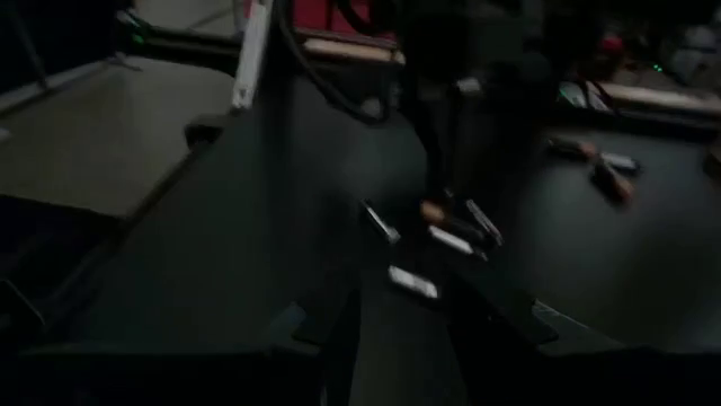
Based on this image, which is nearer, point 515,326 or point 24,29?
point 515,326

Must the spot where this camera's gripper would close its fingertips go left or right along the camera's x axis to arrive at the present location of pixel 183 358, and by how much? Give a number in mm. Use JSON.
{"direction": "left", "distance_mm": 28}

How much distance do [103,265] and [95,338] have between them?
0.054m

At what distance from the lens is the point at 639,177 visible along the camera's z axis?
0.386 metres

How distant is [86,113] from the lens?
1967 mm

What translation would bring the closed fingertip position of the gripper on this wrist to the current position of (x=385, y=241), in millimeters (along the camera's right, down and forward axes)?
(5, 9, 164)

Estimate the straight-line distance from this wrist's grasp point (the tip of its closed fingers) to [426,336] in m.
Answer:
0.125

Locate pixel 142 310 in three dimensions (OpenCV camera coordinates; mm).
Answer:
(-127, 60, 209)

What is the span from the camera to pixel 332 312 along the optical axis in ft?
0.227

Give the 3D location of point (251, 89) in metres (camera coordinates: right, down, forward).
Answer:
(-0.131, -0.134, 0.426)

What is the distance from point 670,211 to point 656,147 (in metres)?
0.146

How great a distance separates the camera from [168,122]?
1.968 meters

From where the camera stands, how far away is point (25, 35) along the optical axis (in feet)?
6.717

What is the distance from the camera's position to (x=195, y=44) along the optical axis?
0.513 meters

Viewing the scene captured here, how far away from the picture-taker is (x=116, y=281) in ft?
0.728

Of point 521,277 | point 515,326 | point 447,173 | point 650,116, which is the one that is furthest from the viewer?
point 650,116

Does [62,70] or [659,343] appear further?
[62,70]

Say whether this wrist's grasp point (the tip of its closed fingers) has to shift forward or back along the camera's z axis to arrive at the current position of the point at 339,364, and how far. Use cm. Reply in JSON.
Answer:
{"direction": "back", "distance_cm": 3.7}

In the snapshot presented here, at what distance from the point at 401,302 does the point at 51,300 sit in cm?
20.3

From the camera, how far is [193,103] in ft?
7.121

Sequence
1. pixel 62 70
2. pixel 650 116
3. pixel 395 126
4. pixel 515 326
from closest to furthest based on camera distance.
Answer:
pixel 515 326 < pixel 395 126 < pixel 650 116 < pixel 62 70

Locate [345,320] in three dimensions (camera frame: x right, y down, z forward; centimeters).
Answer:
(-0.4, 2.4, 7.7)

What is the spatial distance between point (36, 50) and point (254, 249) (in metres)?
2.786

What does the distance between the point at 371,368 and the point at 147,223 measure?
187 mm

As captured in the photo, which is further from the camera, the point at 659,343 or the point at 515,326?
the point at 659,343

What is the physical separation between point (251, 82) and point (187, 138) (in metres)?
0.106

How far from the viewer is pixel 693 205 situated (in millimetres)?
355
